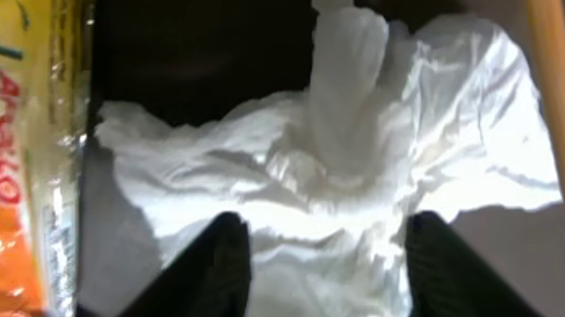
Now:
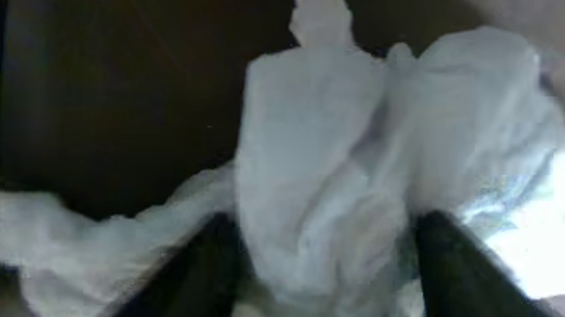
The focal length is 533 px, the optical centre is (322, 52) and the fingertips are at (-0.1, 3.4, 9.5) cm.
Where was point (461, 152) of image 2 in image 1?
[455, 88]
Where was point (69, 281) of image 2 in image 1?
[149, 169]
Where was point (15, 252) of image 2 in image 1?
[117, 143]
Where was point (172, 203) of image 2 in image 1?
[226, 120]
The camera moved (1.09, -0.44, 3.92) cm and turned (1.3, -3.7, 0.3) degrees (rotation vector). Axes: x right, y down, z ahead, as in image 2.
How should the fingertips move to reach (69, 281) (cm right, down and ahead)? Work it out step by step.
Same point in image 1: (149, 169)
Lens distortion: small
With the camera's turn undone = (149, 169) rotated by (-1.3, 3.7, -0.3) degrees = (186, 180)
Shift in x = 186 - 69 = 117 px
Pixels from centre = 186 - 322 = -136 px
Depth = (focal length × move right - pixels from centre × move ahead) / shift = (533 × 1.09 - (-136) × 3.92) / 117 = (580.97 - (-533.12)) / 117 = 1114.09 / 117 = 9.5 cm
Right of the camera = (x - centre x) × depth / focal length = (69 - 322) × 9.5 / 533 = -4.5 cm
Down from the camera = (y - centre y) × depth / focal length = (281 - 52) × 9.5 / 533 = 4.1 cm
Offset = (right, down, depth) - fingertips = (-4.5, 4.1, 9.5) - (-0.1, 3.4, 9.5) = (-4.4, 0.7, 0.0) cm
Between the fingers? maybe
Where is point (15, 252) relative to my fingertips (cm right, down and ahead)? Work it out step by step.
Same point in image 1: (117, 143)
Lens distortion: small
With the camera's turn undone = (117, 143) rotated by (-1.3, 3.7, -0.3) degrees = (155, 154)
Shift in x = 155 - 15 = 140 px
Pixels from centre = 155 - 322 = -167 px
Depth = (focal length × move right - pixels from centre × move ahead) / shift = (533 × 1.09 - (-167) × 3.92) / 140 = (580.97 - (-654.64)) / 140 = 1235.61 / 140 = 8.8 cm
Right of the camera = (x - centre x) × depth / focal length = (15 - 322) × 8.8 / 533 = -5.1 cm
Down from the camera = (y - centre y) × depth / focal length = (252 - 52) × 8.8 / 533 = 3.3 cm
Offset = (right, down, depth) - fingertips = (-5.1, 3.3, 8.8) - (-0.1, 3.4, 9.5) = (-5.0, -0.1, -0.7) cm
Between the fingers? no
